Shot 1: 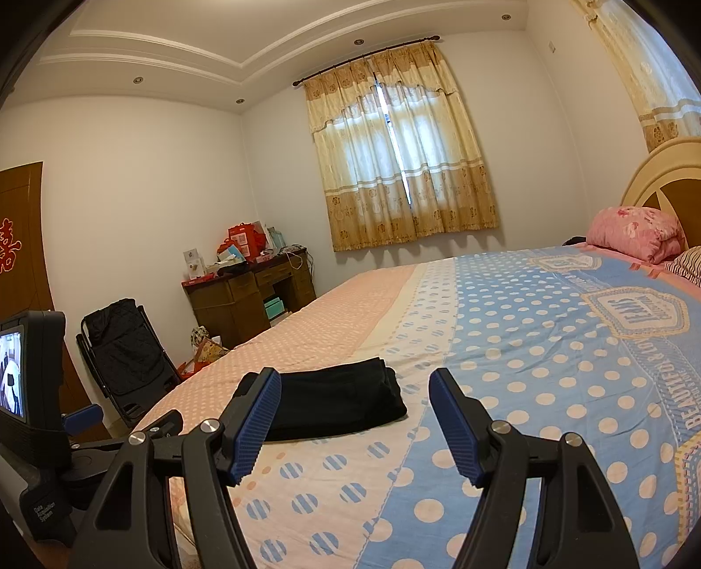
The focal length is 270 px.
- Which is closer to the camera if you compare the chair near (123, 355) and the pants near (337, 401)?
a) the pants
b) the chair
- a
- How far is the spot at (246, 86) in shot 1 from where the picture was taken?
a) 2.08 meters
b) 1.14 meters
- a
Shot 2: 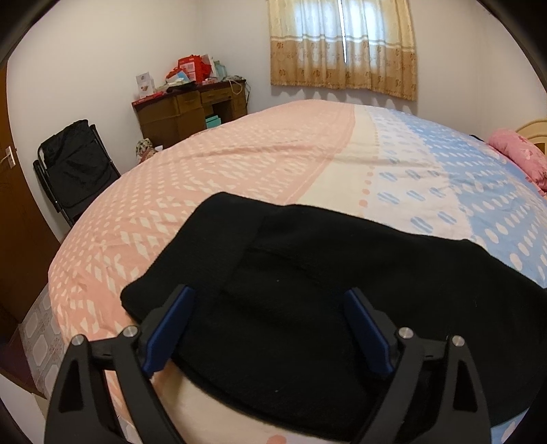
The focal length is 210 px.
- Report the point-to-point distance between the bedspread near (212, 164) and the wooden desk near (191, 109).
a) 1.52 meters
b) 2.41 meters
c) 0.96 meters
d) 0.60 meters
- a
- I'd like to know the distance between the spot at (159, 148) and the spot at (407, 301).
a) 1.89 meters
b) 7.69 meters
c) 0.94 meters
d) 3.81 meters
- a
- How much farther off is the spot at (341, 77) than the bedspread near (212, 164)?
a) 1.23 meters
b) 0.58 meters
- a
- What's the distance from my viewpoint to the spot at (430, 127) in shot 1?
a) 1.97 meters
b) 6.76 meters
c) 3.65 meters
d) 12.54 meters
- a
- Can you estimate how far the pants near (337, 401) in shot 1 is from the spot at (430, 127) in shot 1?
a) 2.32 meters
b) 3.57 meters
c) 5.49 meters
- a
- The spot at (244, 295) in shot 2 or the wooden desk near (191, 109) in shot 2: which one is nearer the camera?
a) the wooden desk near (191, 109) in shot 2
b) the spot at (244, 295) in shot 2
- b
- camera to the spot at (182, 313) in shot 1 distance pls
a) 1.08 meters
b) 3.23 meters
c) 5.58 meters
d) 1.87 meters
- d
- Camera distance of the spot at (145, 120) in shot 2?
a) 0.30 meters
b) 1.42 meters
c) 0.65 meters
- b
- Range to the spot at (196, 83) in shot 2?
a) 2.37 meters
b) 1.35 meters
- b
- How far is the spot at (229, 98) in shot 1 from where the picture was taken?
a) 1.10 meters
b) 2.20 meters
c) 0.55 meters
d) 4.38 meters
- b
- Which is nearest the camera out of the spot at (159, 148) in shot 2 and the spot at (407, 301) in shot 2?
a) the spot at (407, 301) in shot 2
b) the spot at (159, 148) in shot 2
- a
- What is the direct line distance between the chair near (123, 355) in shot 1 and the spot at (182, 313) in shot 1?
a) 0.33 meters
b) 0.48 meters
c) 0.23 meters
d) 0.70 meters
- d
